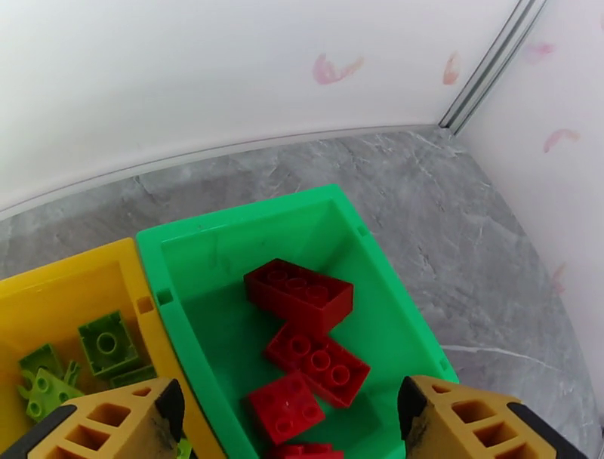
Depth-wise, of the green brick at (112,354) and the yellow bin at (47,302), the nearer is the yellow bin.
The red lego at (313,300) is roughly 3.4 centimeters across.
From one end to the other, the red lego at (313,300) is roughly 6.9 centimeters.
